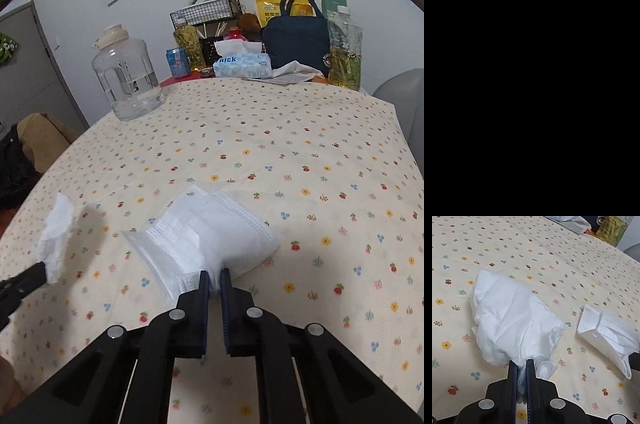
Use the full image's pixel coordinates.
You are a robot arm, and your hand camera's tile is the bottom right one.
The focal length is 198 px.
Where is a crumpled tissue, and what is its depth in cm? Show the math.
Location: (513, 322)
Edge pixels: (471, 292), (555, 370)
Apparent size = √((555 - 471)² + (370 - 292)²) = 115 px
Real size ≈ 8.4 cm
Distance = focal length × real size / apparent size = 198 × 8.4 / 115 = 14.5 cm
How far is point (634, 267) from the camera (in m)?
0.540
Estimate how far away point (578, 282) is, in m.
0.300
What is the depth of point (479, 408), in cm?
7.6
